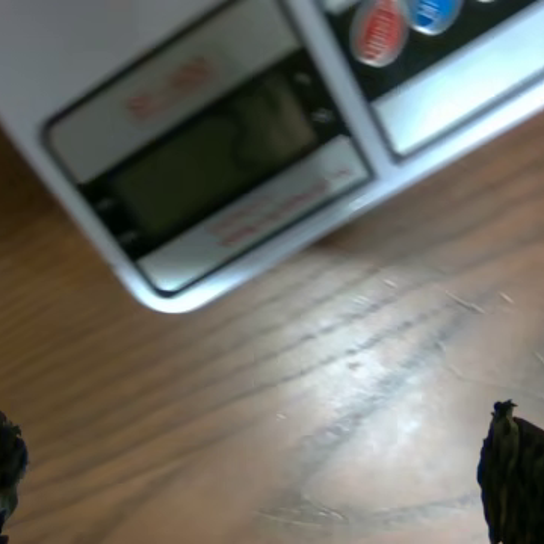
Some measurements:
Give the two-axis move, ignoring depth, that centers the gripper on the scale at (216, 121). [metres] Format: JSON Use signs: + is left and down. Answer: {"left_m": 0.009, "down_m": -0.052}
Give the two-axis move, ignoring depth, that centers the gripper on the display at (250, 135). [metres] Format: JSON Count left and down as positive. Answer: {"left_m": 0.001, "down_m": -0.049}
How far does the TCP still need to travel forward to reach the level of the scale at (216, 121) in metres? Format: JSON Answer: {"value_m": 0.054}
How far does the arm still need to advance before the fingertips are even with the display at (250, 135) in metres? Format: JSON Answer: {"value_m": 0.055}
